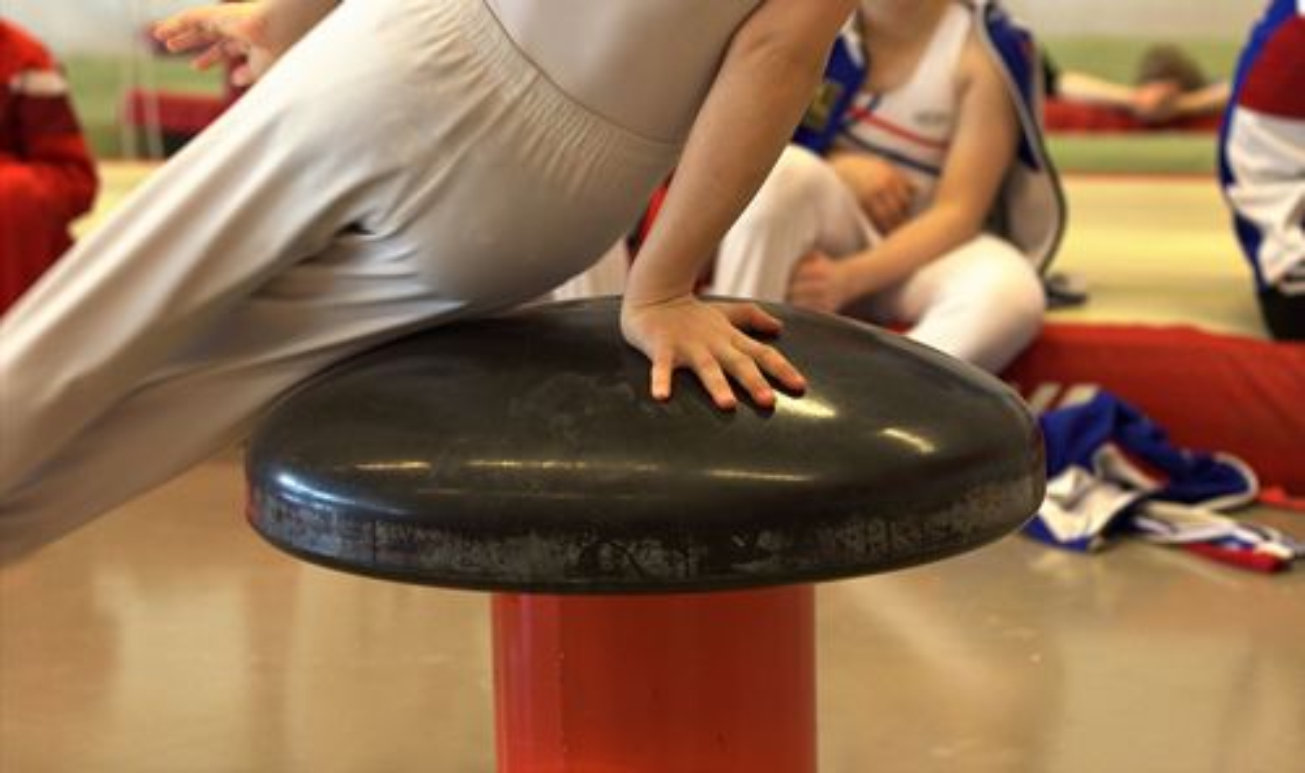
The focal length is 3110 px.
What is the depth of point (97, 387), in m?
2.49
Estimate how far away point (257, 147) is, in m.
2.48
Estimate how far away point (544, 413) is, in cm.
238.2
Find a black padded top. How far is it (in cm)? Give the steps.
Location: (638, 463)
Edges: (246, 463), (1037, 455)
Size in the image = √((1037 - 246)² + (463 - 455)²) = 791 px
Physical size ≈ 60.0 cm
Depth = focal length × physical size / size in the image = 3110 × 60.0 / 791 = 235.9 cm
